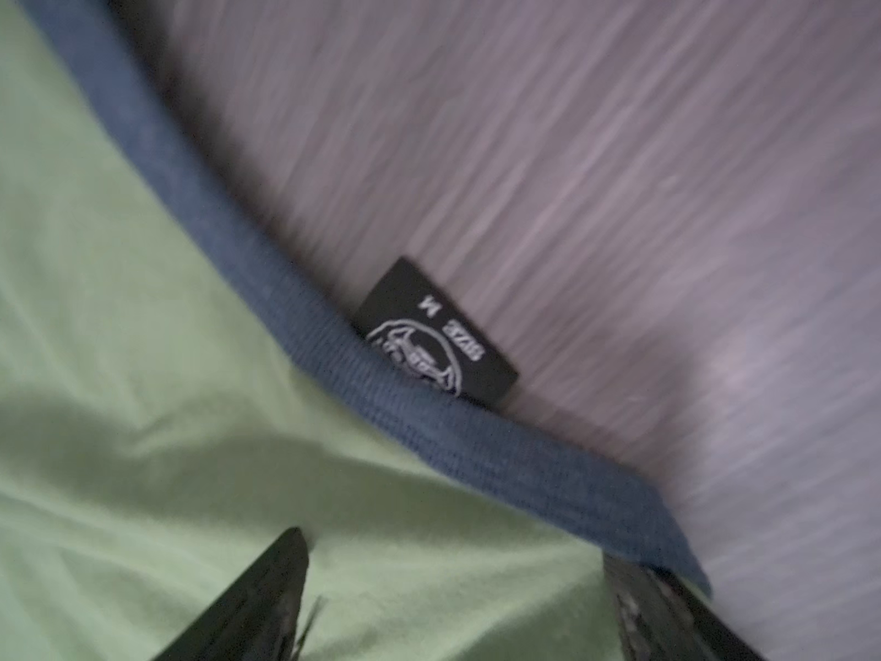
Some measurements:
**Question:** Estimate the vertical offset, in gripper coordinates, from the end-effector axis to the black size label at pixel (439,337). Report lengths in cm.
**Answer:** Shift 4.7cm up.

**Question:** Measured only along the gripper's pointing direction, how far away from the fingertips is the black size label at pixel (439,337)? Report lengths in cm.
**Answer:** Something like 1.6cm.

